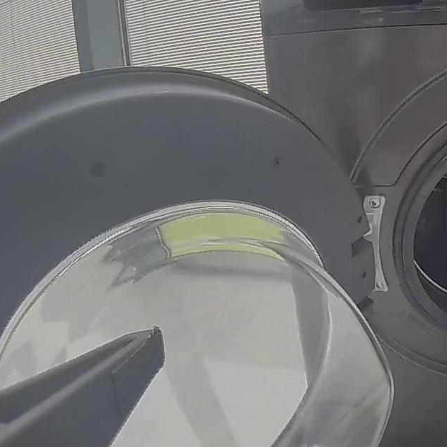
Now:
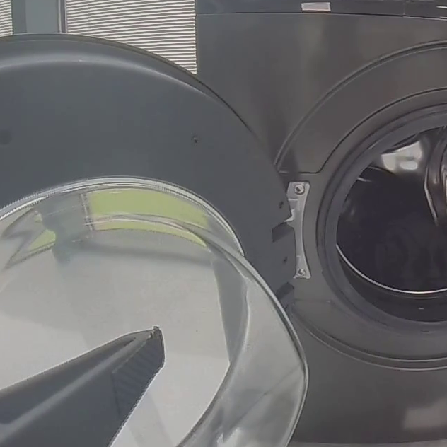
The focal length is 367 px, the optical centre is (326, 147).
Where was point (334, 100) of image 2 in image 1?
[406, 113]
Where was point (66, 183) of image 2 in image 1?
[157, 210]
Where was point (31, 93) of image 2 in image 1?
[120, 126]
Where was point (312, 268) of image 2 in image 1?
[390, 281]
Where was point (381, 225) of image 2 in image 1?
out of view
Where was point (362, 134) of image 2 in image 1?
[436, 144]
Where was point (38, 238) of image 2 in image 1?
[138, 263]
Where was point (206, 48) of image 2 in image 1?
[276, 69]
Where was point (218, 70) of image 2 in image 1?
[289, 91]
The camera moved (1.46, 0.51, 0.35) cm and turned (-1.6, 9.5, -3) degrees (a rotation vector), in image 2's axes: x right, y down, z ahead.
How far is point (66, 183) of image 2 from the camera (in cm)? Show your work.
Same point in image 1: (157, 210)
Lens distortion: too large to triangulate
Estimated depth ≈ 18.6 cm
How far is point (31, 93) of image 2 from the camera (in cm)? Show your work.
Same point in image 1: (120, 126)
Lens distortion: too large to triangulate
Estimated depth ≈ 16.1 cm
